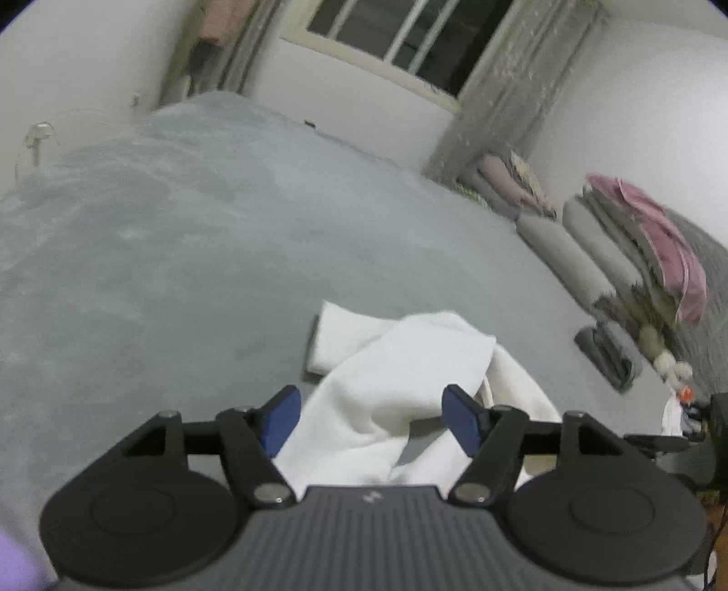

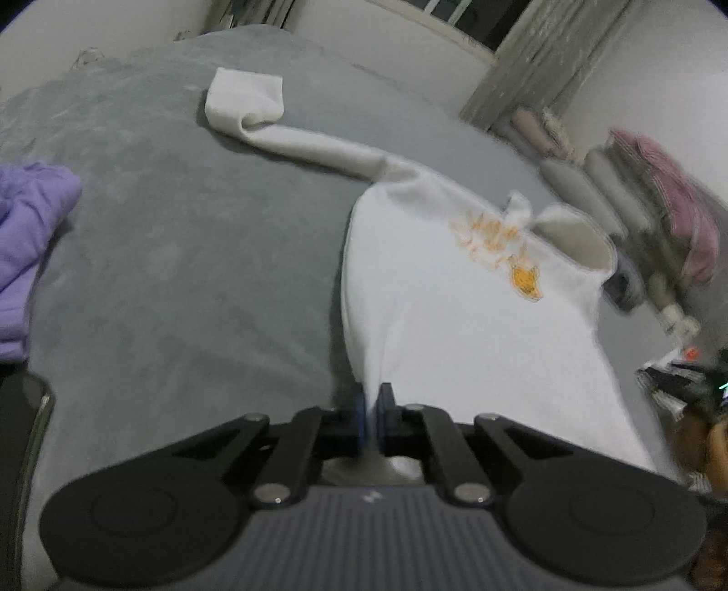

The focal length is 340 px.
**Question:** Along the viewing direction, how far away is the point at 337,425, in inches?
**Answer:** approx. 4.1 in

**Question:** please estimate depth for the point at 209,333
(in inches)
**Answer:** approx. 6.1 in

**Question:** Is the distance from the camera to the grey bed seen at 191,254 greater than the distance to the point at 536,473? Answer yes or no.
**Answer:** yes

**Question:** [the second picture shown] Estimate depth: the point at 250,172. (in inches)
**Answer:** approx. 10.4 in

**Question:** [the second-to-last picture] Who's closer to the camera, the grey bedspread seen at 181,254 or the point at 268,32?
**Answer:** the grey bedspread seen at 181,254

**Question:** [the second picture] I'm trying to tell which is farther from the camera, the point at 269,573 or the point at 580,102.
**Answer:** the point at 580,102

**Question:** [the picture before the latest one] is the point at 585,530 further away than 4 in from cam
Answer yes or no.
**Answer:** no

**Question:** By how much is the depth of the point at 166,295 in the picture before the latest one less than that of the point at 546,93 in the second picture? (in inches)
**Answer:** 69.9 in

